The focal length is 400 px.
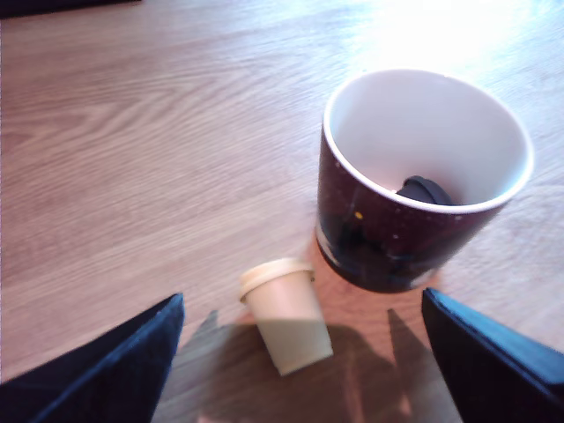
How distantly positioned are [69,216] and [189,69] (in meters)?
0.146

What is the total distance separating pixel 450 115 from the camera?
18.5 cm

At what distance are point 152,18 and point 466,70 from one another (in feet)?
0.862

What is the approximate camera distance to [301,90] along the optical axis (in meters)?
0.295

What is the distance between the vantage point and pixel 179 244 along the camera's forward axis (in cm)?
21.2

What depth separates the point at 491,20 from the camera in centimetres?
36.9

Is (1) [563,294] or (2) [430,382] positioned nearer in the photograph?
(2) [430,382]

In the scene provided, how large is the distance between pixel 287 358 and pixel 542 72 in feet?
1.030

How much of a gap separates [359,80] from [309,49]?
6.59 inches

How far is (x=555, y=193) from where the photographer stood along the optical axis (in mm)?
246

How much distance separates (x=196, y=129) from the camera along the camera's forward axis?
264 millimetres

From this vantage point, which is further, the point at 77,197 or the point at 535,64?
the point at 535,64

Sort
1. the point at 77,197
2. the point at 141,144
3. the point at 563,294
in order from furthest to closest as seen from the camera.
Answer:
the point at 141,144
the point at 77,197
the point at 563,294

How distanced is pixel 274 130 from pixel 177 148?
0.211 ft

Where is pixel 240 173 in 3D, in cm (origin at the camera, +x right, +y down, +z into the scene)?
(-2.5, -2.4, 24.4)

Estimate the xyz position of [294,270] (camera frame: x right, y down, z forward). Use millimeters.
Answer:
(6, 25, 168)

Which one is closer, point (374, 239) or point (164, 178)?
point (374, 239)

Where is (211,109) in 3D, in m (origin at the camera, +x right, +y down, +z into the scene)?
(-0.049, -0.071, 0.277)

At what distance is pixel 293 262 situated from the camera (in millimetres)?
171

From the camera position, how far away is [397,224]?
0.147m

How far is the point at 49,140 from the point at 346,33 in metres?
0.245

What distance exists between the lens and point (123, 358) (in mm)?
96

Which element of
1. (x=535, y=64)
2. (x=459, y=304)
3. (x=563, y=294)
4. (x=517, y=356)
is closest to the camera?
(x=517, y=356)
